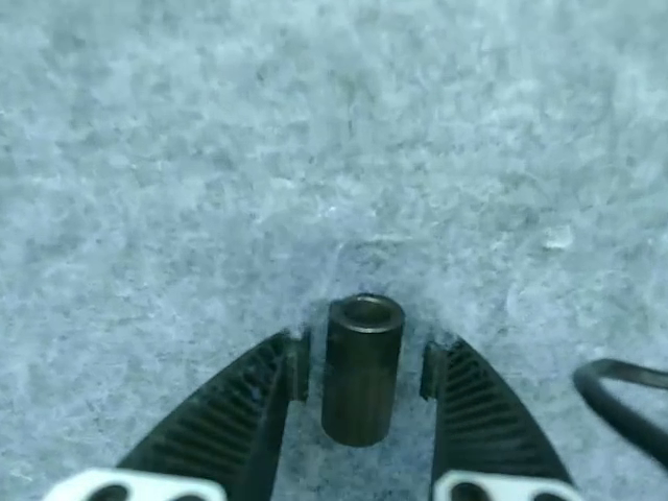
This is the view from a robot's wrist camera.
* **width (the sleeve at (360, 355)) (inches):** 0.7
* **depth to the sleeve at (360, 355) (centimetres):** 10.8
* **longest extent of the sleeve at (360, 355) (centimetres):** 3.9
